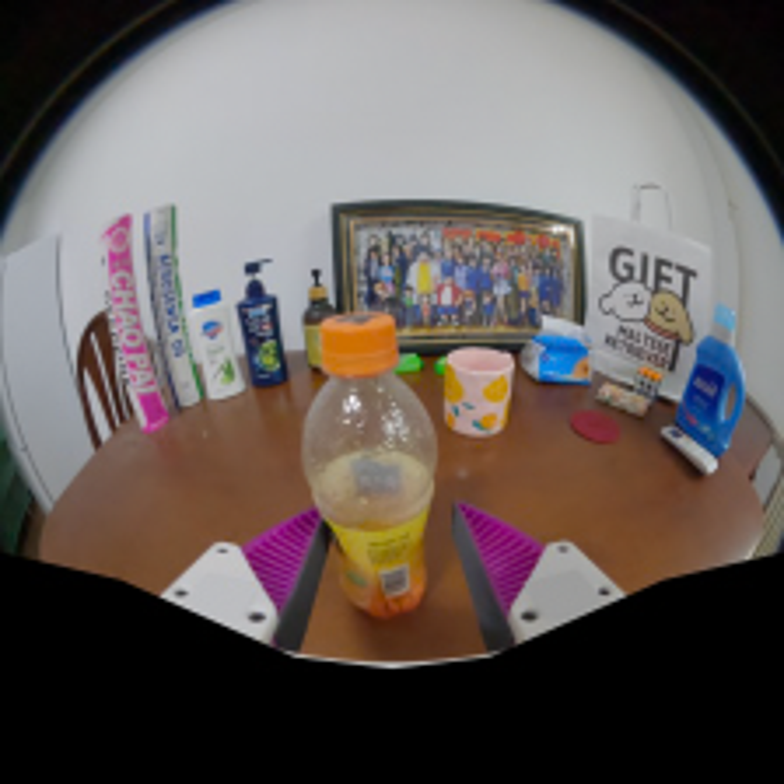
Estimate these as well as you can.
(1) Would you mind estimating how wide the small yellow patterned cup at [481, 390] is in centimeters?
Solution: Approximately 8.2 cm.
(2) Tell me the distance between the camera and the wooden table at [194, 474]. (Unit: centimeters)
Solution: Approximately 33.6 cm.
(3) Tell me which of the small yellow patterned cup at [481, 390] and the dark blue pump bottle at [264, 330] is more distant from the lens.
Solution: The dark blue pump bottle.
